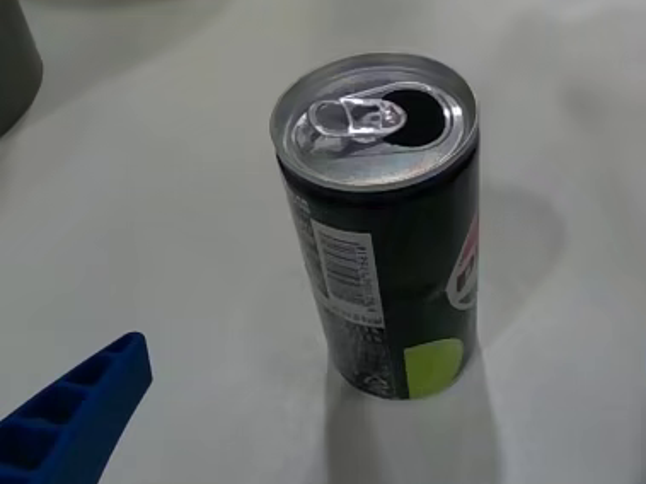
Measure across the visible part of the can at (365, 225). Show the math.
True size ≈ 4.9 cm
Opposite edges: (295, 225), (478, 225)
Size in the image = 478 − 295 = 183 px
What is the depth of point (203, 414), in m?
0.223
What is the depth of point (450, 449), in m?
0.209
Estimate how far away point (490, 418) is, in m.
0.216
